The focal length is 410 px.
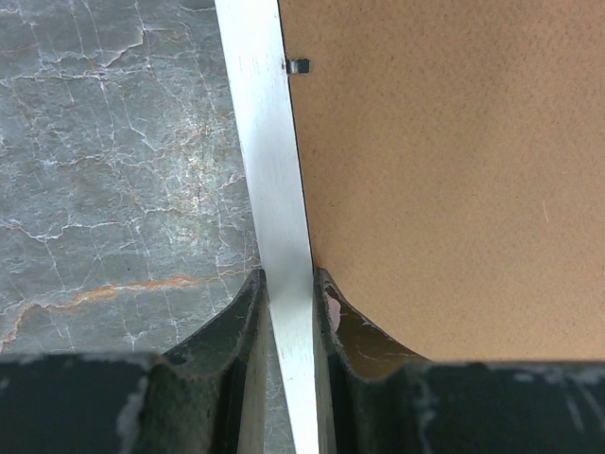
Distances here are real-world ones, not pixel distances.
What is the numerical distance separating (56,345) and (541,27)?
0.740ft

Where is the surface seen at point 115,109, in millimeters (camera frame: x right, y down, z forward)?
(-68, -43, 147)

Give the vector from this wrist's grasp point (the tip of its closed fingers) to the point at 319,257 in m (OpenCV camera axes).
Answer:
(0.011, -0.007, 0.013)

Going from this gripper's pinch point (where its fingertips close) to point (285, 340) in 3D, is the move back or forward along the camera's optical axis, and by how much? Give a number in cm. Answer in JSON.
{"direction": "forward", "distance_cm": 2.5}

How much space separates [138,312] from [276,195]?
0.081 meters

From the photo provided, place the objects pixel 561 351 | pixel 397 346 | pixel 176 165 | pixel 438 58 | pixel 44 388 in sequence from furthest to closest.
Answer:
pixel 561 351, pixel 176 165, pixel 438 58, pixel 397 346, pixel 44 388

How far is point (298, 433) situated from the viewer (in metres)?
0.195

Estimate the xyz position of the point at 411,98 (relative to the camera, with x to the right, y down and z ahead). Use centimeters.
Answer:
(3.7, -4.4, 13.9)

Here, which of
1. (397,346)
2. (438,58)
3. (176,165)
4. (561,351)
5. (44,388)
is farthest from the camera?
(561,351)

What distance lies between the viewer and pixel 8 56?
0.140 m

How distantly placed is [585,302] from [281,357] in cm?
13.0

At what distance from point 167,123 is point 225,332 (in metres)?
0.093

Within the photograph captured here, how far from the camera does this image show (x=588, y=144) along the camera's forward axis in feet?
0.478

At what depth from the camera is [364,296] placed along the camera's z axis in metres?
0.167

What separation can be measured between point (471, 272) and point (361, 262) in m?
0.044

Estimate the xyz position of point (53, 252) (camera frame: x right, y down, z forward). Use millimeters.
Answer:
(-102, 10, 165)

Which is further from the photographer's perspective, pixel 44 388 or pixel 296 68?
pixel 296 68

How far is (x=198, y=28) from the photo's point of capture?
0.140 metres

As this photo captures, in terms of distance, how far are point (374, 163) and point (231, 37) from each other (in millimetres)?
65

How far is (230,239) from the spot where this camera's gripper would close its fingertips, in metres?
0.034

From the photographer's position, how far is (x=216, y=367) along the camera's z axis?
6.8 centimetres

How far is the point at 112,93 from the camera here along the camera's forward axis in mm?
145

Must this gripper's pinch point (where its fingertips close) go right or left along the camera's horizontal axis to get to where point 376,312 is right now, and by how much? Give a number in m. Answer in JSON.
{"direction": "right", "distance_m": 0.035}

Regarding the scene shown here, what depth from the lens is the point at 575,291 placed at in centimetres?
16.8

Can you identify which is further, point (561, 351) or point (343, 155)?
point (561, 351)

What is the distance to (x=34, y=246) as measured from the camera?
164 millimetres

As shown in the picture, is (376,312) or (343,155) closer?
(343,155)
